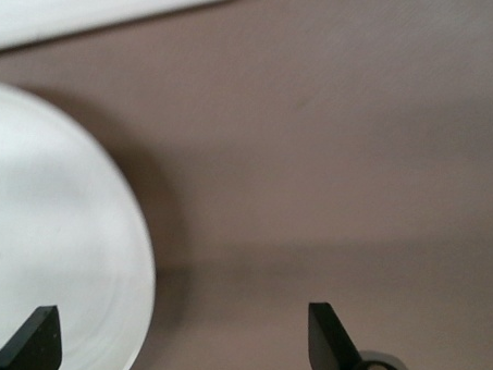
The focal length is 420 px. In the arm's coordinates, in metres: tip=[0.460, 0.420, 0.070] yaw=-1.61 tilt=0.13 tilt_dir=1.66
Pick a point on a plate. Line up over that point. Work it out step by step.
Plate: at (0, 213)
Spot straight below the gripper: (208, 248)
Offset right in the picture ≈ -0.119 m
Offset up in the picture ≈ 0.018 m
Picture right, in the arm's axes = (cos(yaw), sin(yaw)) = (cos(-1.61), sin(-1.61)) = (-0.039, -0.999)
Picture up, in the arm's axes = (-sin(yaw), cos(yaw)) = (0.999, -0.039)
Move = offset right * picture right + offset up * picture up = -0.119 * (-0.039, -0.999) + 0.018 * (0.999, -0.039) = (0.023, 0.118) m
Target = tip + move = (0.460, 0.420) + (0.023, 0.118) = (0.483, 0.538) m
Distance to move = sqrt(0.023^2 + 0.118^2) = 0.120 m
Already lined up (within 0.02 m)? 0.120 >= 0.02, so no
